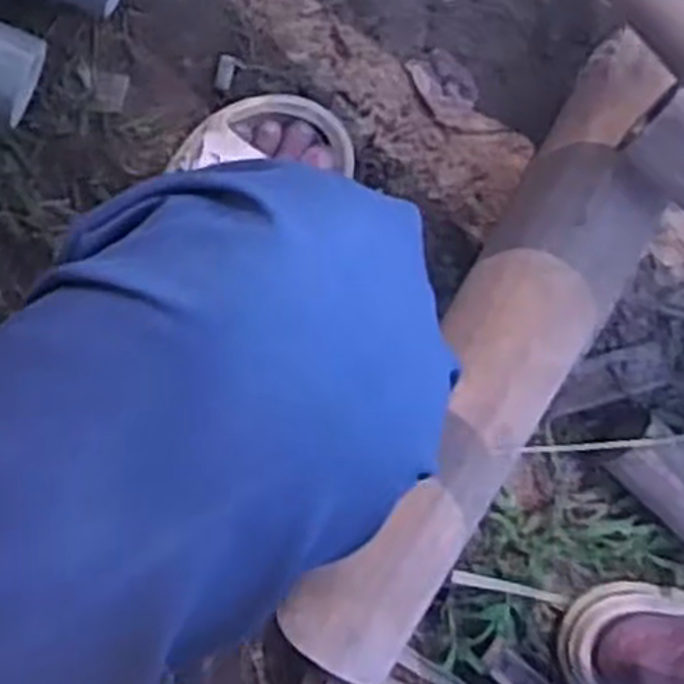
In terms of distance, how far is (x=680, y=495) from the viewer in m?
0.755

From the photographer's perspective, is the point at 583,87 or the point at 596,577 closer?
the point at 583,87

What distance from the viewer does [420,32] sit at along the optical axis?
752 mm

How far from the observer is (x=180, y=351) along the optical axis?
0.878ft

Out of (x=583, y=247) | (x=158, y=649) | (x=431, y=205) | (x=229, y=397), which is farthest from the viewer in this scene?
(x=431, y=205)

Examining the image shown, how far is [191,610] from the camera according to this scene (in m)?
0.292

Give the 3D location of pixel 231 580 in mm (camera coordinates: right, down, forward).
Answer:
(-32, 67, 288)

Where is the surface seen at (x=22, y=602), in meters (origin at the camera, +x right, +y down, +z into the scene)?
(-0.093, 0.075, 0.290)

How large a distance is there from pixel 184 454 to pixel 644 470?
1.791 ft

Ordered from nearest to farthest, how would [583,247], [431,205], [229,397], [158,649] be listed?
[229,397] < [158,649] < [583,247] < [431,205]

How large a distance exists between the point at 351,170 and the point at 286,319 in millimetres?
467

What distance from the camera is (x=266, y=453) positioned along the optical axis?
27.2cm

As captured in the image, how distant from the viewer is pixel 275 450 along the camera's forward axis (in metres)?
0.272

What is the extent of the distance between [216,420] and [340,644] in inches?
18.35

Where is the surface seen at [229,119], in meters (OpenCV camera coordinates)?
(-0.078, -0.151, 0.692)

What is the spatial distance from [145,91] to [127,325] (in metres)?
0.479

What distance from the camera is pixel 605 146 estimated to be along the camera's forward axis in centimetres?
64.7

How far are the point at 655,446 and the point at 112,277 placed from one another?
547 mm

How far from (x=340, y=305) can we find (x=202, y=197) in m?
0.057

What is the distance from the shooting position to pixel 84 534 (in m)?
0.277

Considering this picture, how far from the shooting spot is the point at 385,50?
749mm

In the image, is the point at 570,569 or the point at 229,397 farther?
the point at 570,569

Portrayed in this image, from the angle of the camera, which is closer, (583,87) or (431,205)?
(583,87)
